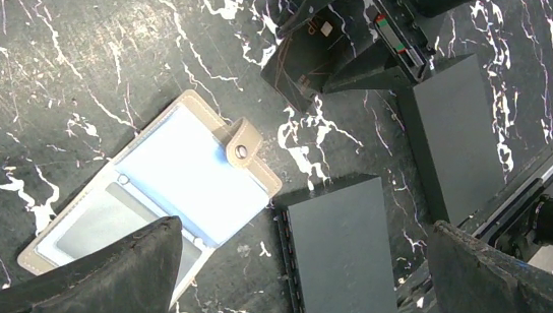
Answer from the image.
Please identify which of the spot at pixel (123, 311) and the spot at pixel (468, 120) is nearest the camera.

The spot at pixel (123, 311)

How far away does the spot at pixel (211, 56) sit from the point where this was shot?

340 mm

Farther one, the spot at pixel (37, 19) or the spot at pixel (349, 70)?

The spot at pixel (349, 70)

Along the viewing direction, how far away is the spot at pixel (164, 166)?

307 mm

Tell me how far into the scene the spot at pixel (418, 45) sits, measured from the camera.

316 mm

